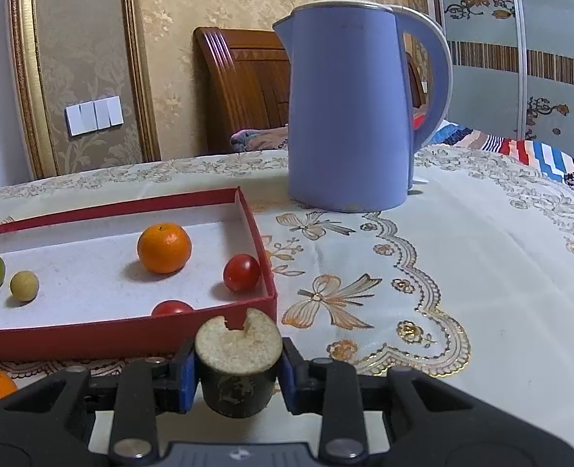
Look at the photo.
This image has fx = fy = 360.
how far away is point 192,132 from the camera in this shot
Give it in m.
About 1.24 m.
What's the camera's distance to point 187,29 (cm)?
Maybe 111 cm.
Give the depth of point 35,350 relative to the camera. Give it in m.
Its depth is about 0.17 m.
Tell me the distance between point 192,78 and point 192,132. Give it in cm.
Roughly 20 cm in a straight line.
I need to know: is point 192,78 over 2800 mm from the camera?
No
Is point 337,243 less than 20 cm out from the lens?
No
